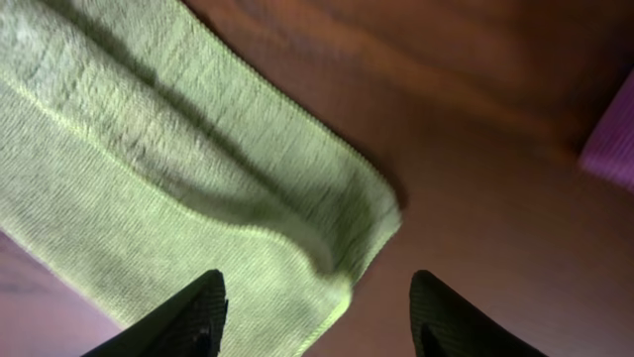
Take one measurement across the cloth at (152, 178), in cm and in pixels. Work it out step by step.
Physical span ~ 15.6 cm
Opposite edges: (65, 281), (247, 66)
Span in the image = sqrt((247 - 65)**2 + (281 - 66)**2) = 282 px
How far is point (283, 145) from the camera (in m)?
0.167
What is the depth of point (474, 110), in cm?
16.2
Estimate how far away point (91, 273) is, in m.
0.175
